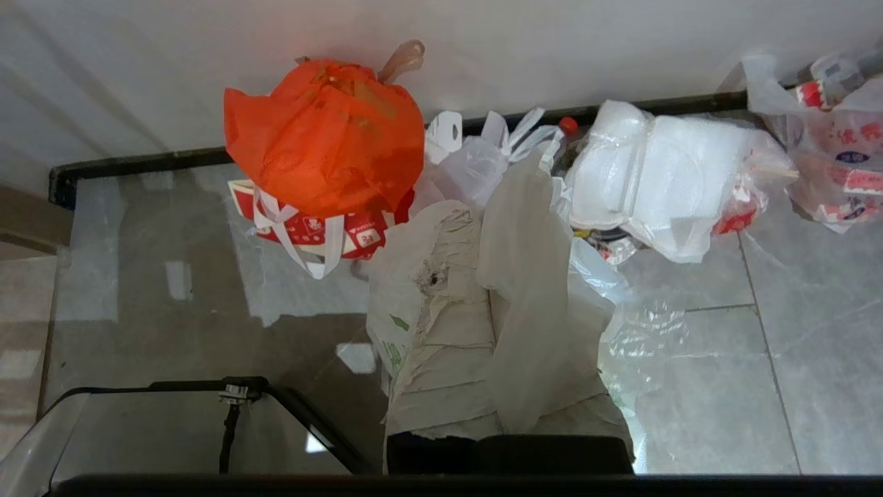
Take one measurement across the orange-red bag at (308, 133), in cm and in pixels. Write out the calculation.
True span ≈ 23.7 cm
Endpoints: (226, 141), (423, 124)
Span in pixels = √((423 − 226)² + (141 − 124)²) = 198 px
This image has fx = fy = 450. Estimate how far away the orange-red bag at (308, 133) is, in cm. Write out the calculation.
Distance = focal length × true span / span in pixels = 450 × 23.7 / 198 = 53.9 cm
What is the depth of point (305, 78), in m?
0.54
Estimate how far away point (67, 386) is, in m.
0.74
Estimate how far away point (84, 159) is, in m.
0.80
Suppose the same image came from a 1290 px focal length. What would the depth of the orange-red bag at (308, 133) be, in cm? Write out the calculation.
Distance = focal length × true span / span in pixels = 1290 × 23.7 / 198 = 154.4 cm
